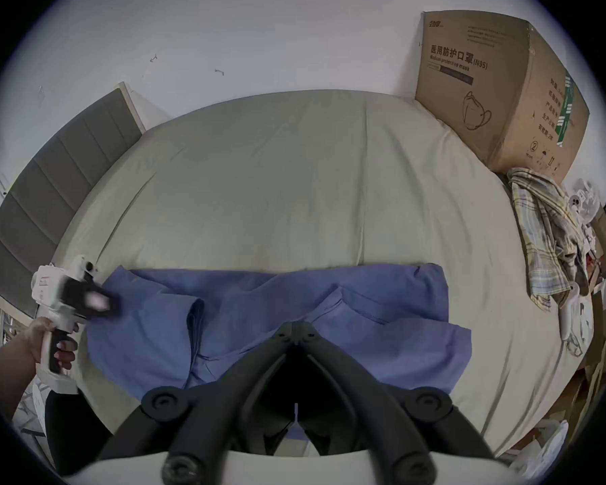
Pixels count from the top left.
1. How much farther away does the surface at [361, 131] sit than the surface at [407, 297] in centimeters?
Estimated 20.9cm.
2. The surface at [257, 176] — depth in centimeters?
31.5cm or so.
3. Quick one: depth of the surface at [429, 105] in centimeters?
Depth: 56.2cm.
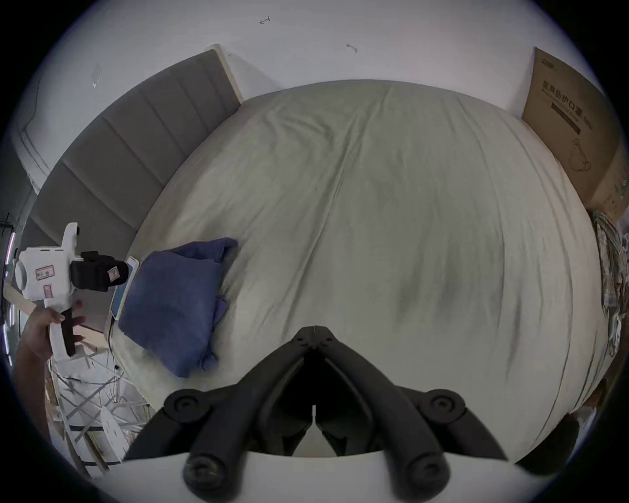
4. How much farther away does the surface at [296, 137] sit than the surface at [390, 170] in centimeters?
Estimated 10.2cm.
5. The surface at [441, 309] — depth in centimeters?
16.5cm or so.
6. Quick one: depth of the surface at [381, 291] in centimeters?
Depth: 18.9cm.
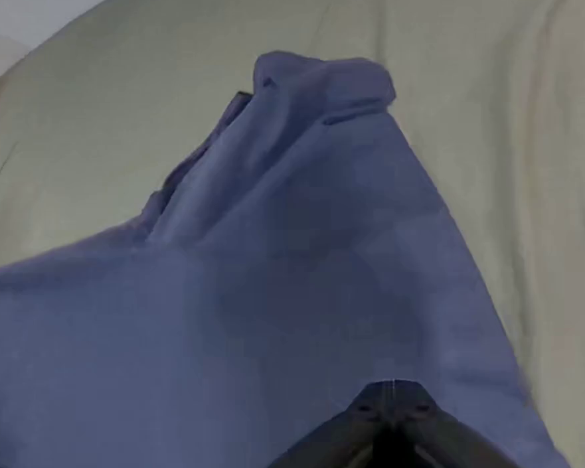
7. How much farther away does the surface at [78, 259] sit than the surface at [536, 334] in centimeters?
Estimated 14.9cm.
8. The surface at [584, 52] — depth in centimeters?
21.9cm or so.
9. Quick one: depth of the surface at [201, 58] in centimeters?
Depth: 37.8cm.
